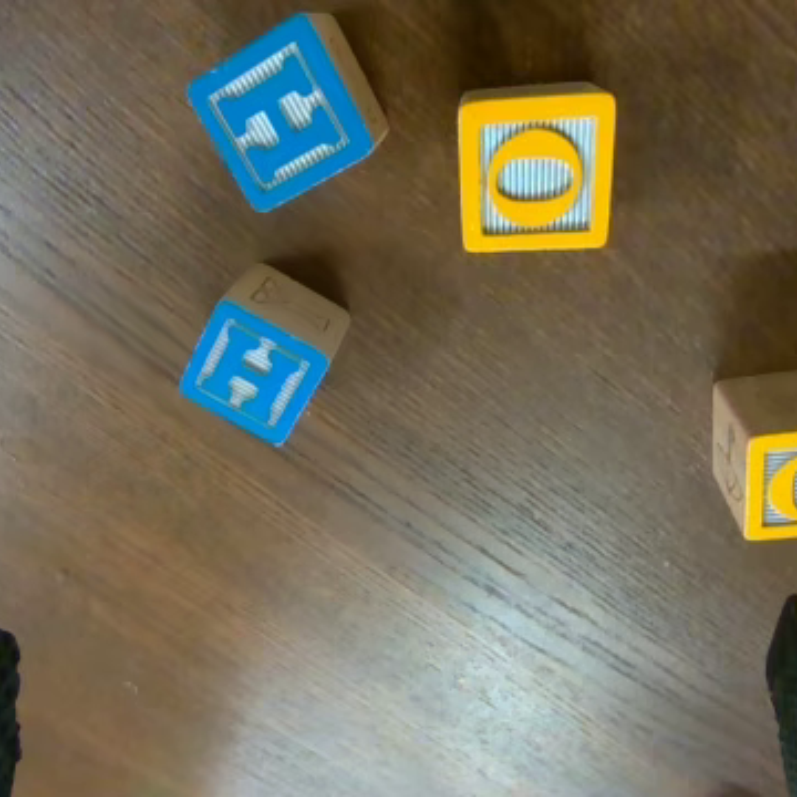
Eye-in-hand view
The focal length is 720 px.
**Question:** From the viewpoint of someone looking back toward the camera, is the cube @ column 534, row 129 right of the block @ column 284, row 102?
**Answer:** no

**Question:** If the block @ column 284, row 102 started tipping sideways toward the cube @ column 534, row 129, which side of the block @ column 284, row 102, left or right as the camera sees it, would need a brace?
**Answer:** right

